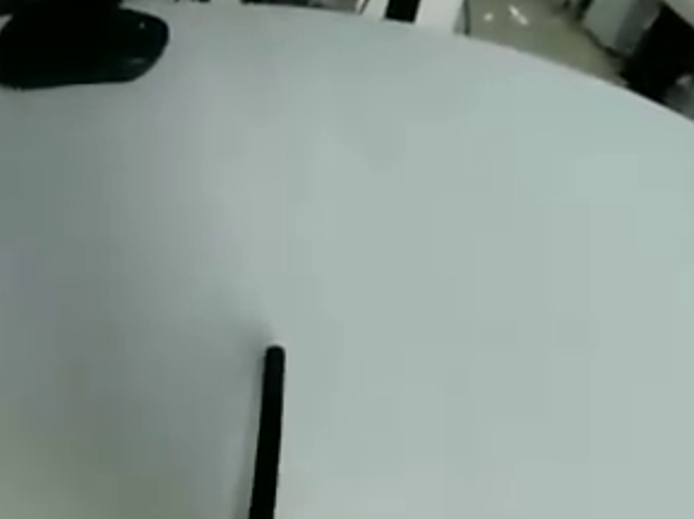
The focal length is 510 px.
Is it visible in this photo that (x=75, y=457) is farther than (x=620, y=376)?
No

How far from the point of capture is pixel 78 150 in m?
0.193

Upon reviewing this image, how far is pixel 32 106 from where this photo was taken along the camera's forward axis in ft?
0.677

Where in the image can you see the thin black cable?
(270, 457)

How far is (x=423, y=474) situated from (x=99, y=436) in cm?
9.6

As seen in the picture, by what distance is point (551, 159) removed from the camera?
11.36 inches

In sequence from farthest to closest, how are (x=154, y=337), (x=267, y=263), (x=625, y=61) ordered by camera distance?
(x=625, y=61), (x=267, y=263), (x=154, y=337)

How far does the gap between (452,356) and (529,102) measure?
23.6 cm

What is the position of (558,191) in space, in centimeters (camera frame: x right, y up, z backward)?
(11.9, 4.1, -26.7)

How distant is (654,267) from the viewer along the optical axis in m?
0.256

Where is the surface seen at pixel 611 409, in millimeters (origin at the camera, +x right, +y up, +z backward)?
(111, -55, -181)

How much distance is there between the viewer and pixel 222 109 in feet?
0.761

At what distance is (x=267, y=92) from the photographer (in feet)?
0.825

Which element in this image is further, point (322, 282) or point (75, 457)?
point (322, 282)

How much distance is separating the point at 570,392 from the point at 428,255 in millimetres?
78

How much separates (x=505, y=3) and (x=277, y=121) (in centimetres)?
356.3

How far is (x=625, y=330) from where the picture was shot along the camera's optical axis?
0.213 meters

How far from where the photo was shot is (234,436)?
0.441 ft
